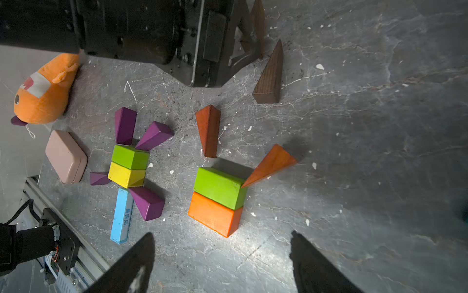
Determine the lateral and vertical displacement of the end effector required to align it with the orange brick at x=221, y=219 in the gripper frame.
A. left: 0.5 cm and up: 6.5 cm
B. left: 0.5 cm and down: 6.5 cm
B. left: 0.5 cm and down: 6.5 cm
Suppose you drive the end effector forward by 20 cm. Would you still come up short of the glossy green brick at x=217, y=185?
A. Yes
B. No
B. No
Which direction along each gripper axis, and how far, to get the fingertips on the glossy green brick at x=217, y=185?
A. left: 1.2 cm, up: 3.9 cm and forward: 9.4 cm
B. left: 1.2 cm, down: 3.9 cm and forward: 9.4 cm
B. left: 1.2 cm, down: 3.9 cm and forward: 9.4 cm
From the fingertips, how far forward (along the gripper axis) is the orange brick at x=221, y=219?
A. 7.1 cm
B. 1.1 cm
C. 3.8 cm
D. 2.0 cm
A. 7.1 cm
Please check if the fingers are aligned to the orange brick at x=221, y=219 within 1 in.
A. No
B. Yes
A. No
